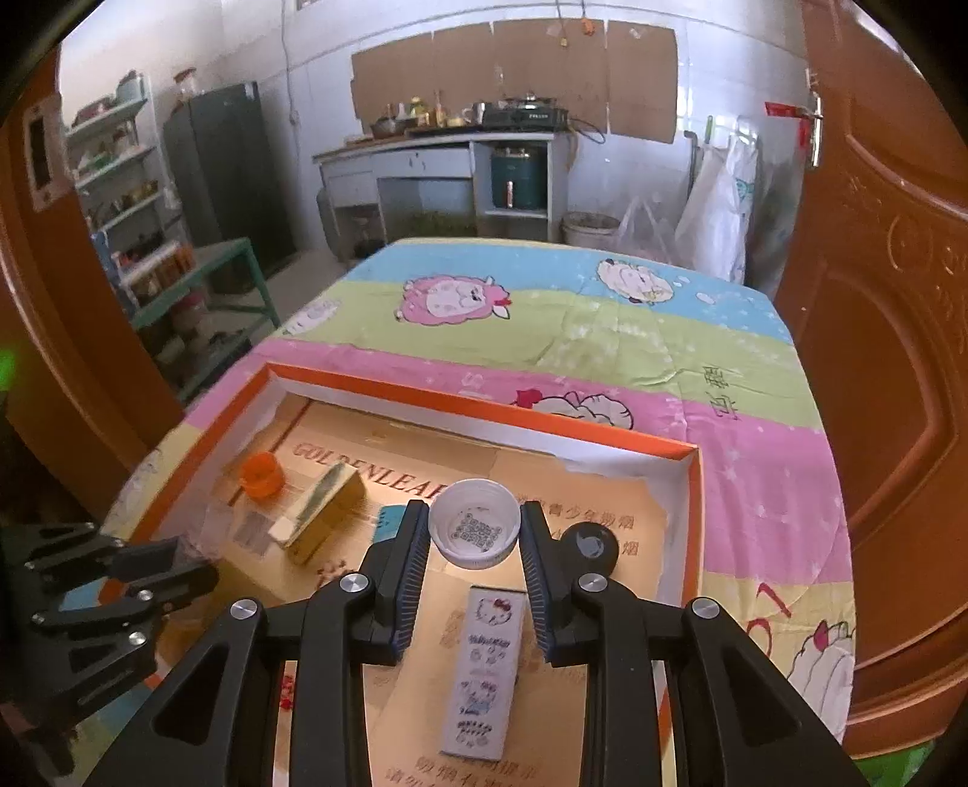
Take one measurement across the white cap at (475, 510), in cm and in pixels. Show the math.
Real size ≈ 3.1 cm
Edge pixels: (475, 478), (475, 570)
Size in the image = 570 − 478 = 92 px
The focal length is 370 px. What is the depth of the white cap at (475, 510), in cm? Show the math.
Distance = focal length × real size / size in the image = 370 × 3.1 / 92 = 12.5 cm
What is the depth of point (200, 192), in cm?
151.8
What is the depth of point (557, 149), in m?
1.194
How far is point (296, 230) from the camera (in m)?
2.394
